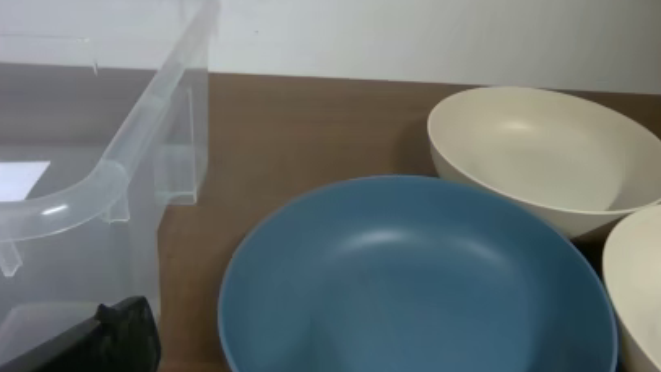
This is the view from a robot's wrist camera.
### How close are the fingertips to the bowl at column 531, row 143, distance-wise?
43.7cm

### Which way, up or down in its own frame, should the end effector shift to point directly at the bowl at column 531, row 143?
Down

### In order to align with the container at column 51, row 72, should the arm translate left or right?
Left

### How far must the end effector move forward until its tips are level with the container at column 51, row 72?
30.8cm

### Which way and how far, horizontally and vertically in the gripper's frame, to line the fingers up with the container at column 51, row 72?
Left: 27.6cm, down: 5.2cm

